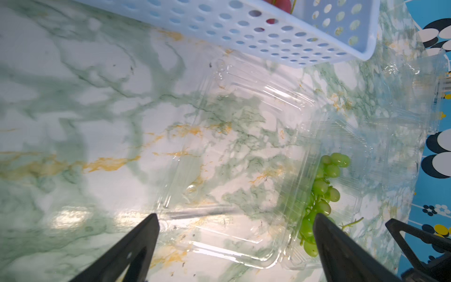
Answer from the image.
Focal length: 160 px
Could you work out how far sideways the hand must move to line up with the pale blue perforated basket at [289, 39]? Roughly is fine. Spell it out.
right by five centimetres

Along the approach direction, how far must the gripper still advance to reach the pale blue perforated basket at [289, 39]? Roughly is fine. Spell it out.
nine centimetres

